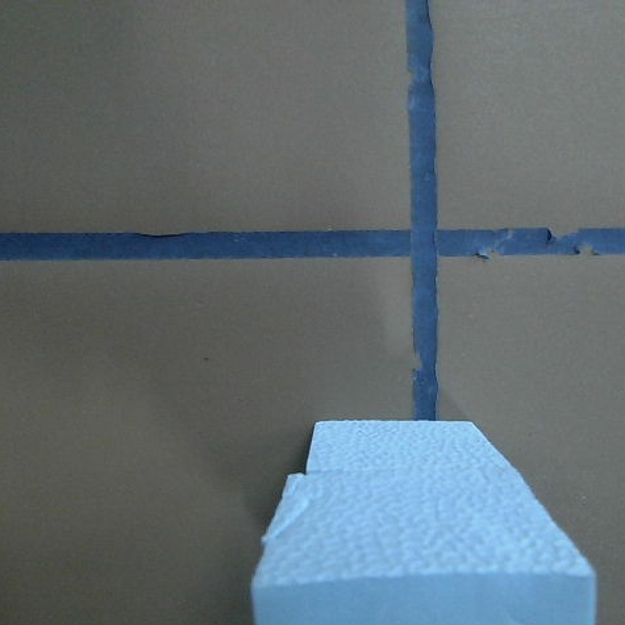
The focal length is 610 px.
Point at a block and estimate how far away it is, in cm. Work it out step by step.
Location: (424, 545)
Endpoints: (270, 526), (557, 526)
Apparent size = 557 − 270 = 287 px
Actual size ≈ 6.1 cm
Distance = focal length × actual size ÷ apparent size = 610 × 6.1 ÷ 287 = 13.0 cm
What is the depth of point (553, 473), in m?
0.24
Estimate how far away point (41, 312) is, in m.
0.22
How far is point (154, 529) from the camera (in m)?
0.23
